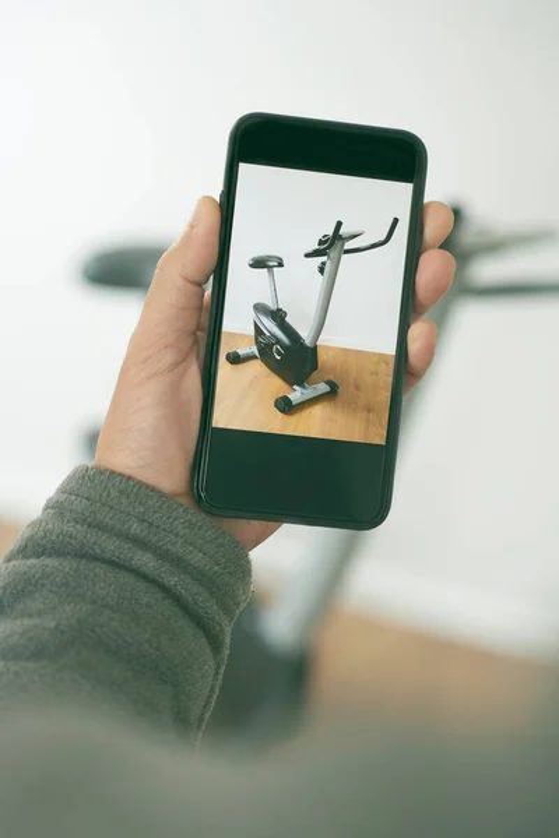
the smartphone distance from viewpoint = 41.2 cm
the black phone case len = 14.2 cm
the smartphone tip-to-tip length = 14.2 cm
